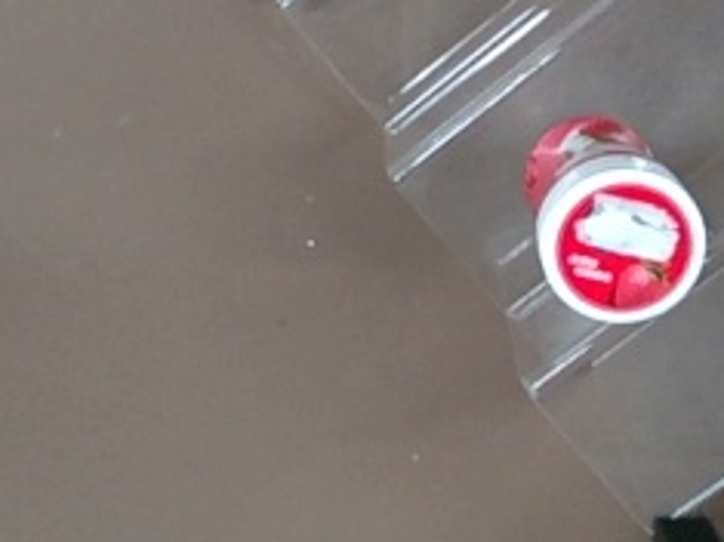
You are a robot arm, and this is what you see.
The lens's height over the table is 21.5 inches.
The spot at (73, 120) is 0.0 inches above the table.
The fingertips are 16.0 inches off the table.
